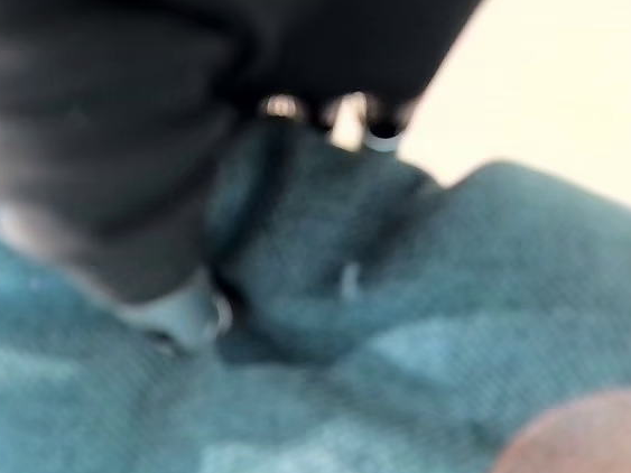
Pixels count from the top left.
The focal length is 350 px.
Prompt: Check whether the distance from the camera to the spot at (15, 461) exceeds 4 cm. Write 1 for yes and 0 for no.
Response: 1

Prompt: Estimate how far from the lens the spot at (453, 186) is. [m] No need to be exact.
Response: 0.09

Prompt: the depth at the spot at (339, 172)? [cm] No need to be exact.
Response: 10

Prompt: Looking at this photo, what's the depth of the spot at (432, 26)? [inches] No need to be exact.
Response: 3

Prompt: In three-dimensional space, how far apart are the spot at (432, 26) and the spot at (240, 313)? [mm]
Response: 75

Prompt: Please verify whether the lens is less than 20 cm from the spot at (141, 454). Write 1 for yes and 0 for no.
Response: 1

